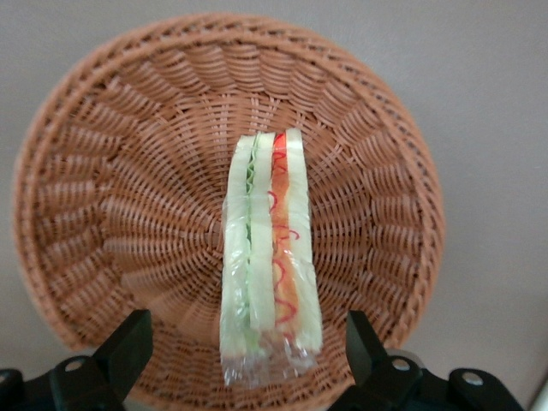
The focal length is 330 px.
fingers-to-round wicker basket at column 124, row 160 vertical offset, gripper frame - up: 74 millimetres
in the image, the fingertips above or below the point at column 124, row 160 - below
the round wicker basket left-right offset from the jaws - left: 105 millimetres
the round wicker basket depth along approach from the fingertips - 108 millimetres
